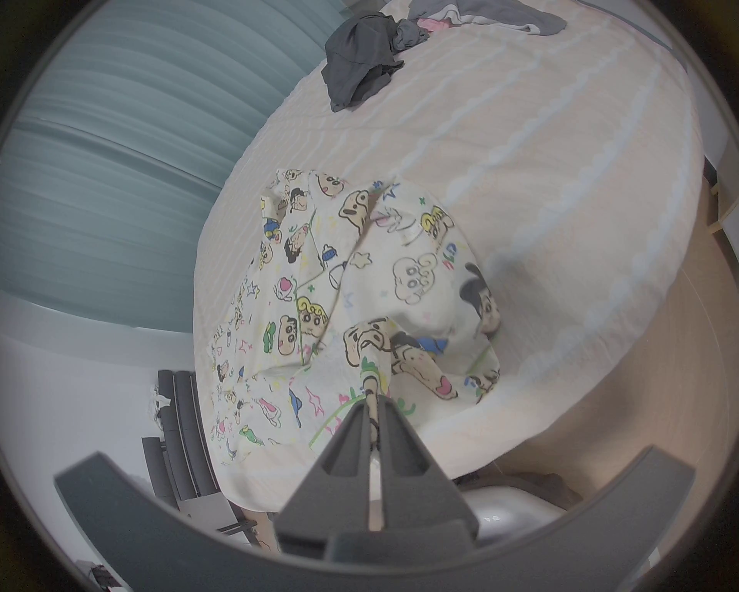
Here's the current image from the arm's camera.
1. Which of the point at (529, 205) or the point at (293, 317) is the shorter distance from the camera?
The point at (529, 205).
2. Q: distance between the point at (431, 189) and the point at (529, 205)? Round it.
Roughly 9 centimetres.
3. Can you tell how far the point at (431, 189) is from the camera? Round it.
Roughly 18 centimetres.
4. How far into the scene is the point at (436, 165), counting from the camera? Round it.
Roughly 18 centimetres.
